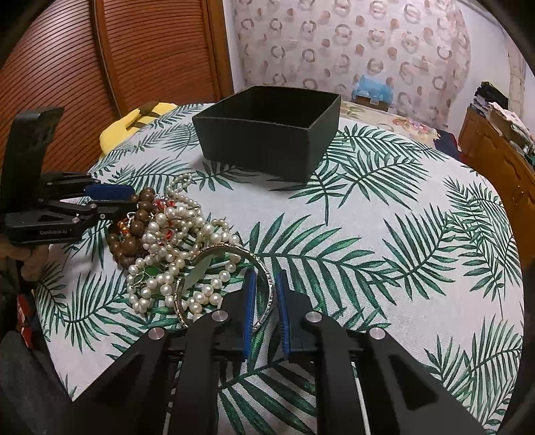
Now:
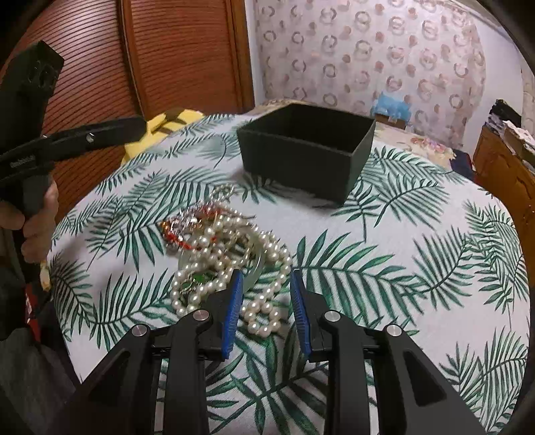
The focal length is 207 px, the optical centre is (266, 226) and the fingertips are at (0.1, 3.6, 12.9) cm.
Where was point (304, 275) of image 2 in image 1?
[257, 263]
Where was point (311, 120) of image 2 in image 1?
[273, 101]
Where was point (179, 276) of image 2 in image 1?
[133, 270]
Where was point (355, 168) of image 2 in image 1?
[316, 145]
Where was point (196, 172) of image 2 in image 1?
[159, 164]
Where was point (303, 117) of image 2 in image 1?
[264, 99]
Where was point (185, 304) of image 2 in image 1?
[139, 298]
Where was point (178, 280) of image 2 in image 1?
[132, 274]
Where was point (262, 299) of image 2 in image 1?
[210, 290]
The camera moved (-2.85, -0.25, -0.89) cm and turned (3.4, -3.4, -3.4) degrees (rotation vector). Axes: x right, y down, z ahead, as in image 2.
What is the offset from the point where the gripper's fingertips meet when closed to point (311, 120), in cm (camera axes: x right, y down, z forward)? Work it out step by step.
Same point in image 1: (273, 101)
Lens distortion: too large to triangulate
Depth ~ 26.7 cm
Right of the camera ~ 6.5 cm
Down from the camera ~ -15.3 cm
Offset = (right, down, depth) - fingertips = (6.5, -15.3, 26.7) - (0.1, 3.6, 12.9) = (6.4, -18.9, 13.8) cm
If I closed now, would that point be between the fingertips? no
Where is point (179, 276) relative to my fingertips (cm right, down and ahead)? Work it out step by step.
Same point in image 1: (133, 270)
Lens distortion: too large to triangulate
Depth ~ 13.7 cm
Right of the camera ~ -6.3 cm
Down from the camera ~ 3.6 cm
Offset = (right, down, depth) - fingertips = (-6.3, 3.6, 13.7) - (0.1, 3.6, 12.9) = (-6.4, 0.0, 0.8) cm
If I closed now, would that point be between the fingertips? no
